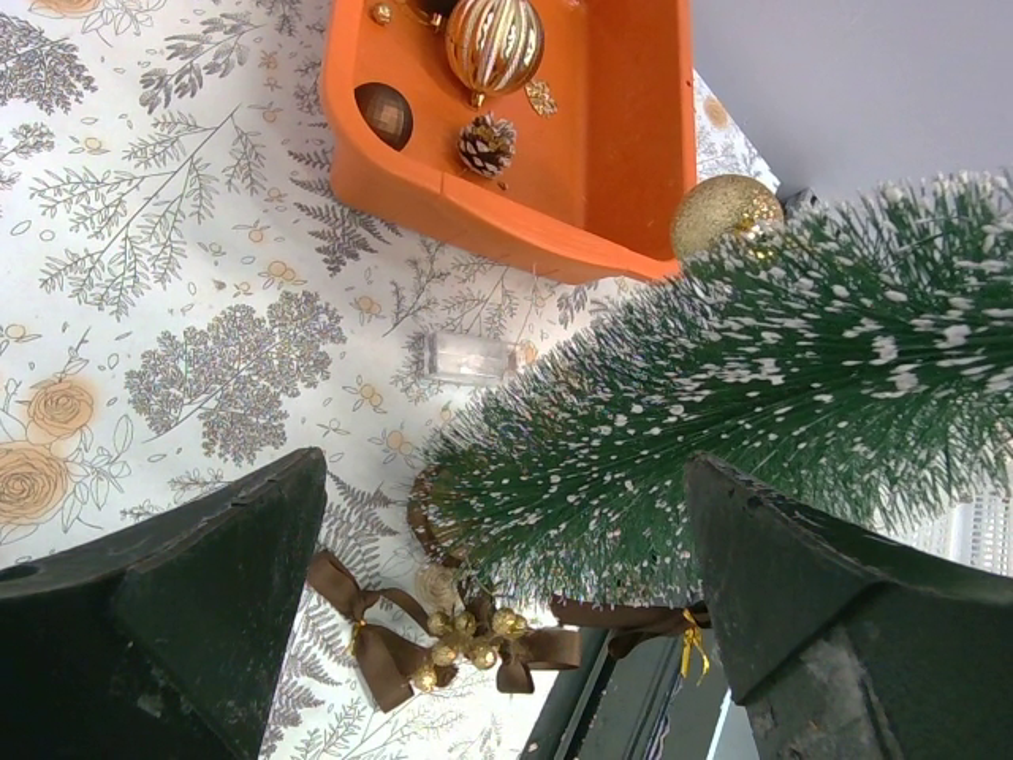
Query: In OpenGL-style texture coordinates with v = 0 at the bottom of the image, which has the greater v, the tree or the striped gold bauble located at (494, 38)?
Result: the striped gold bauble
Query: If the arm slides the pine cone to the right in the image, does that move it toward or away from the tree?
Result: toward
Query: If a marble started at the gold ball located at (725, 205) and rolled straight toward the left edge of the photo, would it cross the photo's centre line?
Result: yes
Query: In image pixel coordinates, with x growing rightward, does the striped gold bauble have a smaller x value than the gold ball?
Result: yes
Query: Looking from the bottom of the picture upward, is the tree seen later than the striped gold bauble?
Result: no
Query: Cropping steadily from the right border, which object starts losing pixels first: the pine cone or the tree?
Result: the tree
